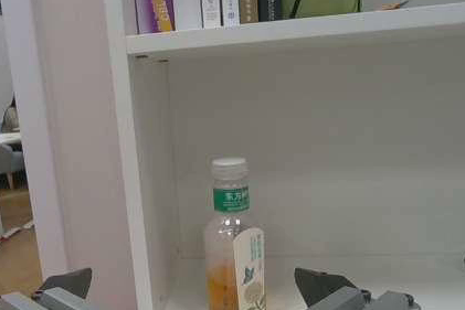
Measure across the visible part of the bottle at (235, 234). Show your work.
Physical size ≈ 6.6 cm
Endpoints: (204, 236), (261, 234)
Size in pixels = sqrt((261 - 204)^2 + (236 - 234)^2) = 57 px
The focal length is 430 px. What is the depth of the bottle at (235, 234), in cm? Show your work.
Distance = focal length * physical size / size in pixels = 430 * 6.6 / 57 = 49.8 cm
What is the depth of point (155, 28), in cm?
49.3
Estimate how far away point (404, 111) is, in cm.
63.3
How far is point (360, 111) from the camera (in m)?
0.643
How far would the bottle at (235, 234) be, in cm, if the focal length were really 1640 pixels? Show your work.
Distance = focal length * physical size / size in pixels = 1640 * 6.6 / 57 = 189.9 cm
